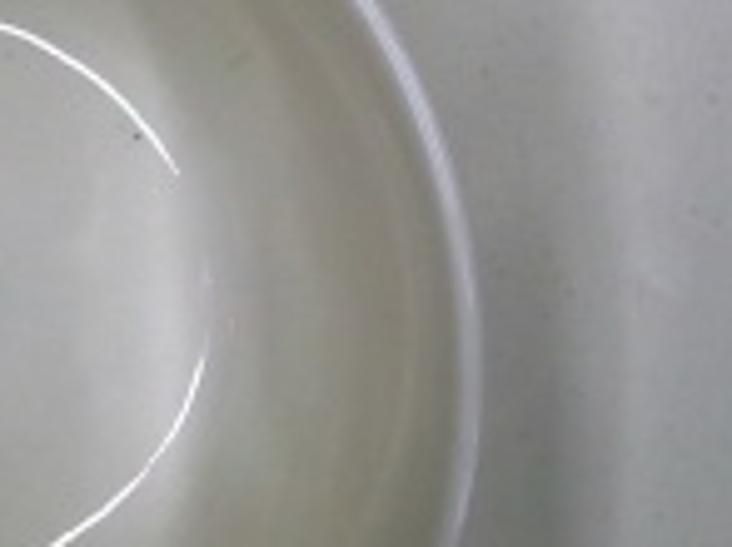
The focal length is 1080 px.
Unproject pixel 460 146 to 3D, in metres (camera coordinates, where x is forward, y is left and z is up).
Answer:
(0.156, -0.013, 0.018)

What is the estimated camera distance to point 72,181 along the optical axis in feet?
0.504

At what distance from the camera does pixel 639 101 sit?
156mm

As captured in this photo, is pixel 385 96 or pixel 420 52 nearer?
pixel 385 96

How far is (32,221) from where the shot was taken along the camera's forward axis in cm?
15.4

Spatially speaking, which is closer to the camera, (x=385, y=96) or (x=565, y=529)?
(x=385, y=96)

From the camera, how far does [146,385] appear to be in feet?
0.518

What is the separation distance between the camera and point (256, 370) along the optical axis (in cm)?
15.2

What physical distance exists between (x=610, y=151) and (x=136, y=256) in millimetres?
70

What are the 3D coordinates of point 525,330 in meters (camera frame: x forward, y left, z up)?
(0.159, -0.023, -0.008)

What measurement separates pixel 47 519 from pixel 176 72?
0.069 metres

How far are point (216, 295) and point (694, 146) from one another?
72 millimetres

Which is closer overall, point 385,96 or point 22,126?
point 385,96

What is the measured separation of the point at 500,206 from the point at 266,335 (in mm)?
39

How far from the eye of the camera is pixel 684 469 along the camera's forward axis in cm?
16.3

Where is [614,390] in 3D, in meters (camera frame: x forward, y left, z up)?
(0.161, -0.036, -0.017)

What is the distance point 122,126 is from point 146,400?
0.040 metres

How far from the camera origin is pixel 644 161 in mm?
157

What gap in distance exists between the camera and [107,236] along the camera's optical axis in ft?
0.508

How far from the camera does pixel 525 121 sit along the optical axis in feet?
0.511

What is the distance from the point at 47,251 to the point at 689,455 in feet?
0.324
